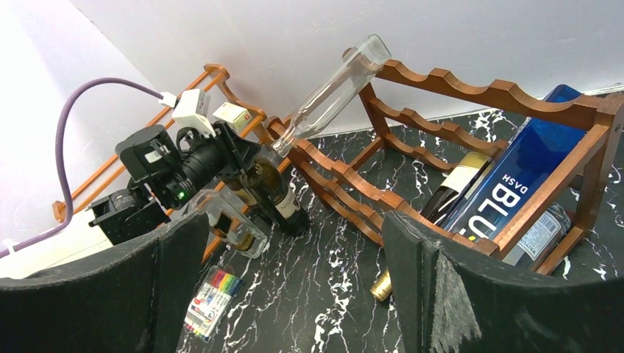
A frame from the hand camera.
1. Distance of the spot at column 9, row 137 from the lens, in centimeters?
69.0
2. So how far is the rack @ column 479, row 91 from the spot at column 486, row 60, in centimeters?
31.4
3. How far does the camera sit from the held bottle @ column 279, row 194, in centimeters?
65.6
